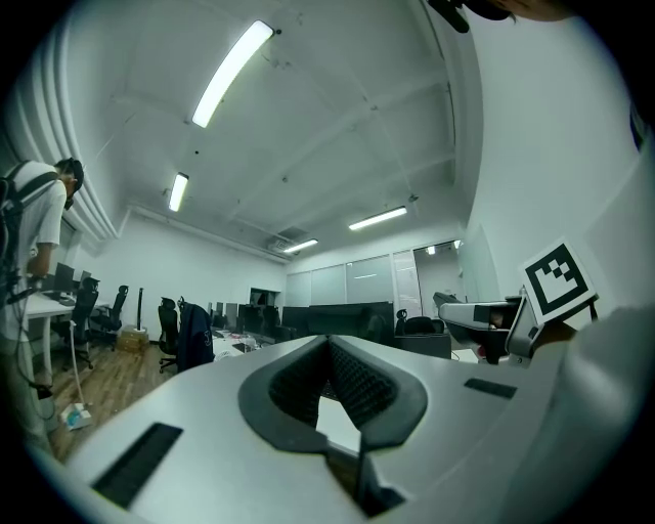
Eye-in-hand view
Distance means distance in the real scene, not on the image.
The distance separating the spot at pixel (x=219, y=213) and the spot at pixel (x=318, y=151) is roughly 12 ft.
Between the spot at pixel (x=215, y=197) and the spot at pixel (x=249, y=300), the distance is 13 ft.
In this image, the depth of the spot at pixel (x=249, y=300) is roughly 18 ft.
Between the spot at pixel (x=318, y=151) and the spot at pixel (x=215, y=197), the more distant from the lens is the spot at pixel (x=215, y=197).
